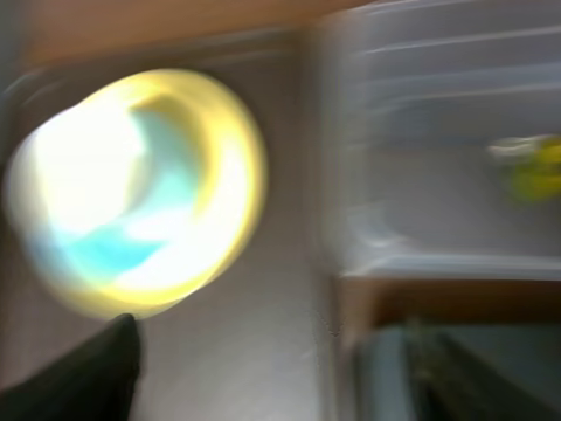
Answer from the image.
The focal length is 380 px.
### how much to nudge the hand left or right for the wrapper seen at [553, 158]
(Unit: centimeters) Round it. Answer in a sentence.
Compared with the fingertips, the wrapper seen at [553, 158] sits off to the side by 17 cm to the right.

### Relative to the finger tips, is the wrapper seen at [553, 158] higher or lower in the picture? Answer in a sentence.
In the picture, the wrapper seen at [553, 158] appears higher than the finger tips.

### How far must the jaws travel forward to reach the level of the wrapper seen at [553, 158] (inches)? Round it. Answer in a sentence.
The axial distance from the jaws to the wrapper seen at [553, 158] is 6 in.

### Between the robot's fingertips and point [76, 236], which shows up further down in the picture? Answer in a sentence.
In the picture, the robot's fingertips appear further down.

